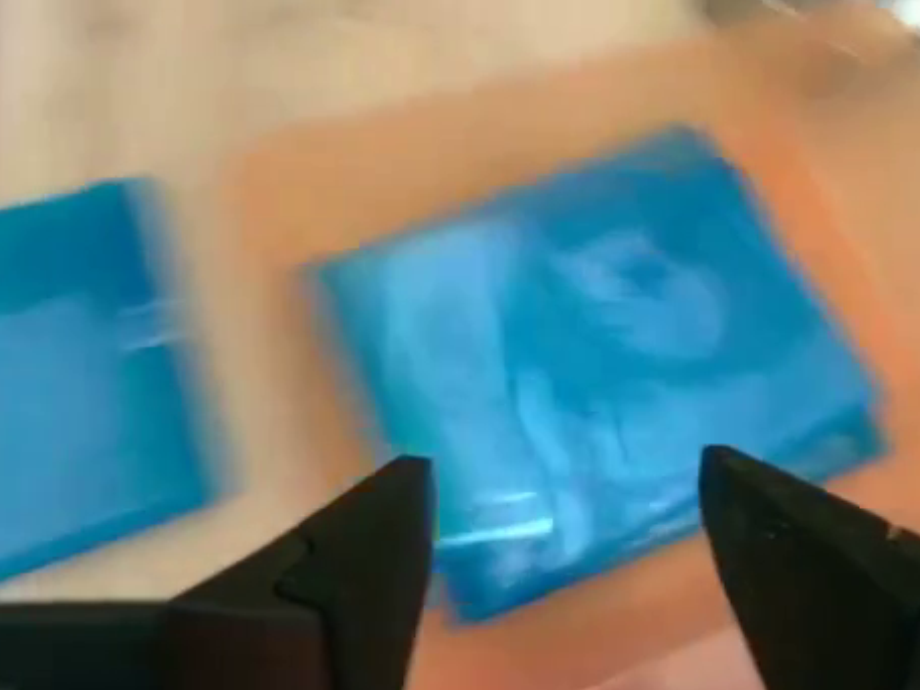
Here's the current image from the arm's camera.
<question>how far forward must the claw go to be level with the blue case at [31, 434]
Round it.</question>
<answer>10cm</answer>
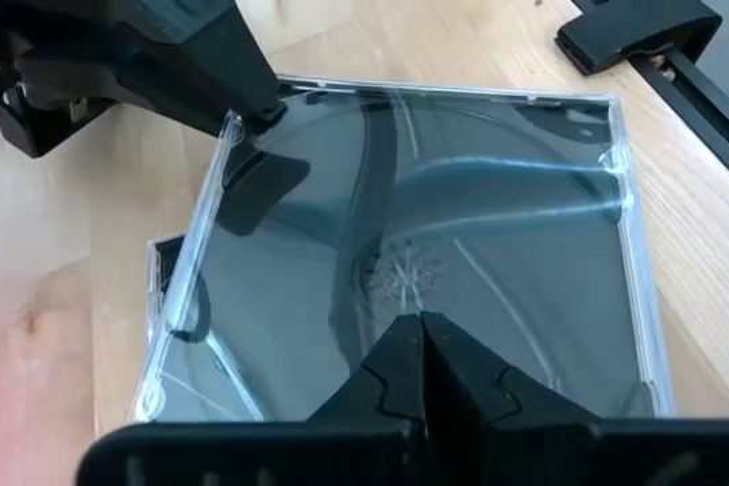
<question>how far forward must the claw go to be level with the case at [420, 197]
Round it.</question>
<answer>4cm</answer>
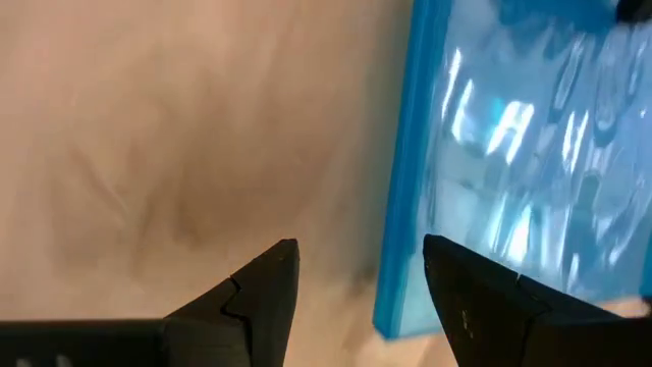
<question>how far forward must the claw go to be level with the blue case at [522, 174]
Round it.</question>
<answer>5cm</answer>
